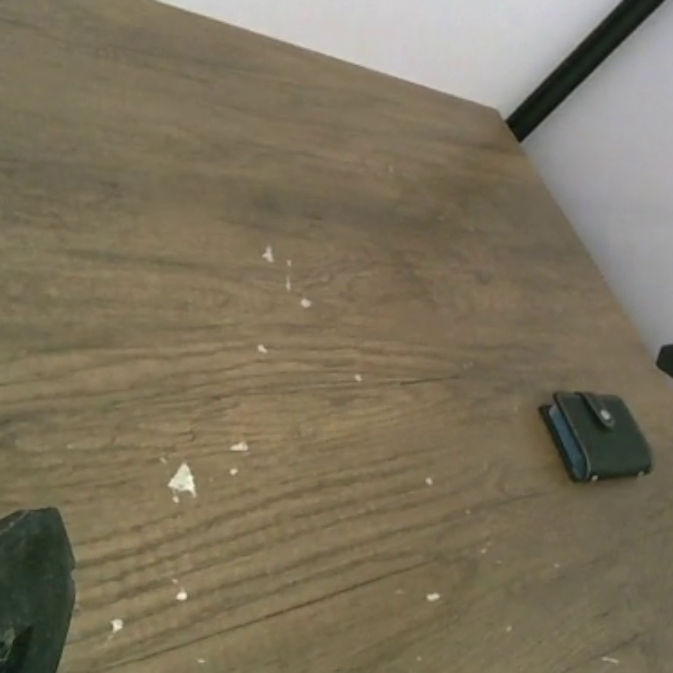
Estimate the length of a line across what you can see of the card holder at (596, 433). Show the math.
Real size ≈ 7.8 cm
Opposite edges: (577, 391), (616, 476)
Apparent size = √((616 − 577)² + (476 − 391)²) = 94 px
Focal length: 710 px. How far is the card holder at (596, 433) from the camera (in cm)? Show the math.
Depth = focal length × real size / apparent size = 710 × 7.8 / 94 = 58.9 cm
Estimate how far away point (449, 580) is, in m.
0.436
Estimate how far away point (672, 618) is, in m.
0.548
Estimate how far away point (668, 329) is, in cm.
85.2
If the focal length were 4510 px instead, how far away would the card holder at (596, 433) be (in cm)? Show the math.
Depth = focal length × real size / apparent size = 4510 × 7.8 / 94 = 374.2 cm
